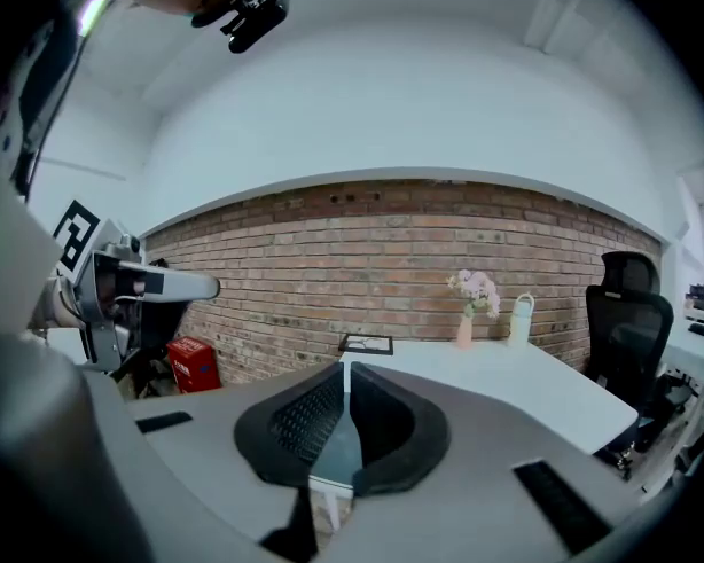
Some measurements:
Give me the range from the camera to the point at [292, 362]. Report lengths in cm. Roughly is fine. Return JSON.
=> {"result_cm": 83}
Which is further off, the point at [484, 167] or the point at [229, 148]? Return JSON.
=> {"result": "point at [229, 148]"}
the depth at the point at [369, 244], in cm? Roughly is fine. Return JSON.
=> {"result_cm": 72}
